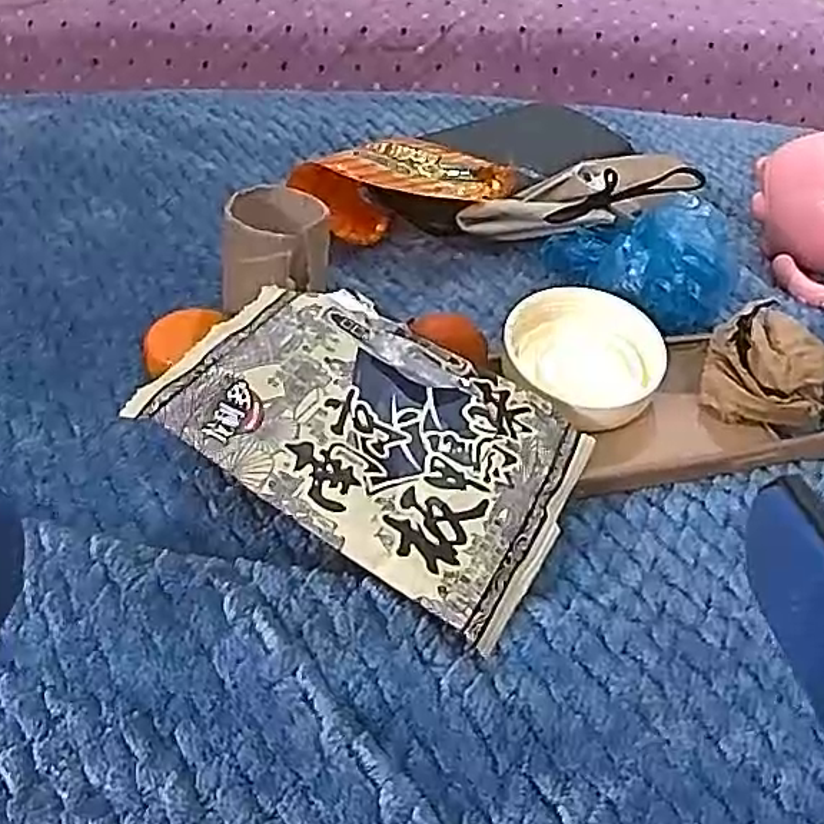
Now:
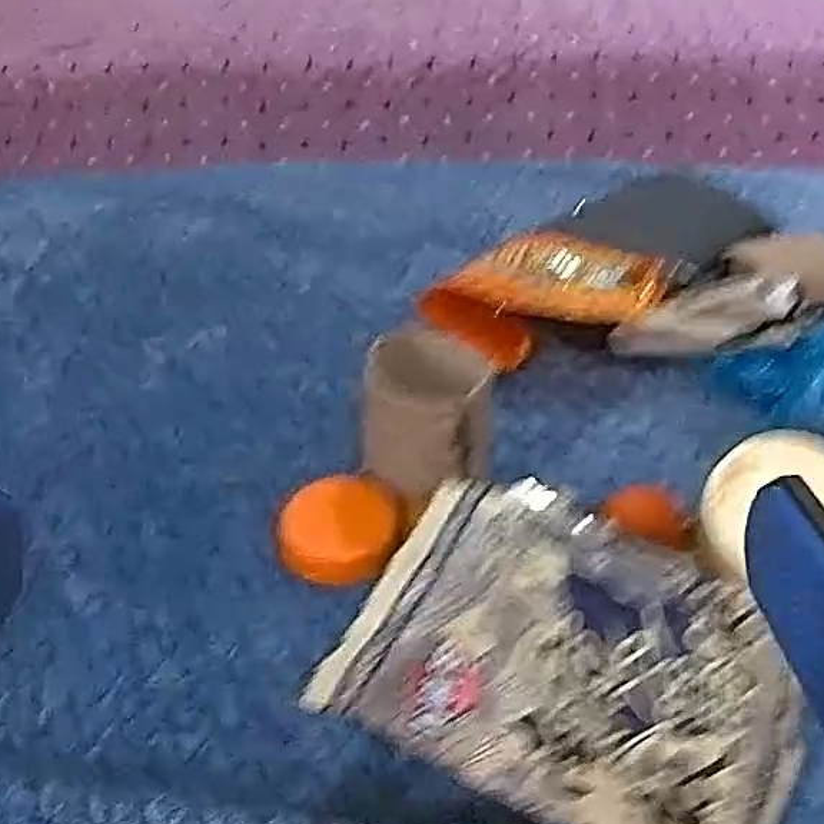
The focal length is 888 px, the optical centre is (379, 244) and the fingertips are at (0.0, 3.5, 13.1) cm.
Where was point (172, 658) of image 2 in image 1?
[39, 431]
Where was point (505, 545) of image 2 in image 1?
[309, 327]
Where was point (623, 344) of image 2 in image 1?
[467, 225]
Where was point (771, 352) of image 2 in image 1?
[594, 231]
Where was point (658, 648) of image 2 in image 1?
[435, 419]
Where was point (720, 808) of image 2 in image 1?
[469, 550]
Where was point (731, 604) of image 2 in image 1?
[509, 398]
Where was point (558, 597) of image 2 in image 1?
[350, 369]
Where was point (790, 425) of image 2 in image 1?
[597, 285]
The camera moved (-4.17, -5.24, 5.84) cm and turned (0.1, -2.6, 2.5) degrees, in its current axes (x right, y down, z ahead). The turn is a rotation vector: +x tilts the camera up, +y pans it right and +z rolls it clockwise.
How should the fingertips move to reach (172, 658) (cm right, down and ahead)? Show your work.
Same point in image 1: (39, 431)
Lens distortion: too large to triangulate
Depth ≈ 24.0 cm
Right of the camera ≈ -6.2 cm
Down from the camera ≈ 12.4 cm
From the fingertips = (right, down, depth) - fingertips = (-6.2, 12.4, 24.0) - (0.0, 3.5, 13.1) = (-6.2, 8.9, 10.9) cm
Between the fingers? no
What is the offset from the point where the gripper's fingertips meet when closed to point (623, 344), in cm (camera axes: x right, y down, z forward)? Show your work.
Same point in image 1: (467, 225)
Lens distortion: small
With the camera's turn undone = (467, 225) rotated by (-0.1, 2.6, -2.5) degrees = (507, 222)
Parallax in y = 222 - 344 = -122 px
Pixels from centre = 222 - 244 = -22 px
Depth = (focal length * move down - pixels from centre * move ahead) / parallax = (888 * (-5.24) - (-22) * 5.84) / (-122) = (-4653.12 - (-128.48)) / (-122) = -4524.64 / (-122) = 37.1 cm
Right of the camera ≈ 10.5 cm
Down from the camera ≈ 4.3 cm
From the fingertips = (right, down, depth) - fingertips = (10.5, 4.3, 37.1) - (0.0, 3.5, 13.1) = (10.5, 0.8, 24.0) cm
Between the fingers? no
